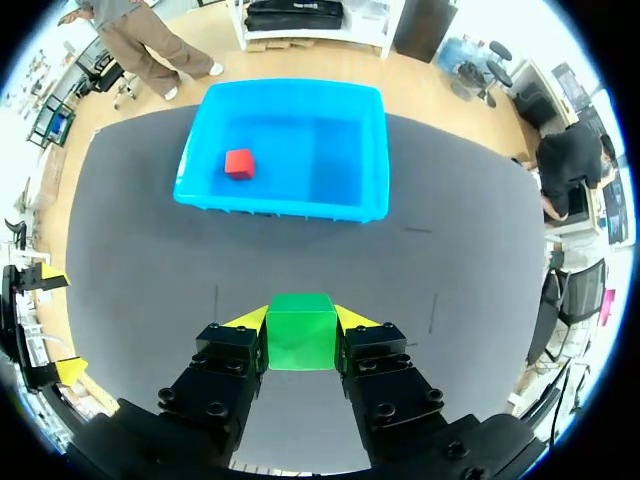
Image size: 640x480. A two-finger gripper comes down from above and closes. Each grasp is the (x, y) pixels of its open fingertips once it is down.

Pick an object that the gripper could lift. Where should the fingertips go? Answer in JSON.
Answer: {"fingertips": [[247, 144], [247, 195]]}

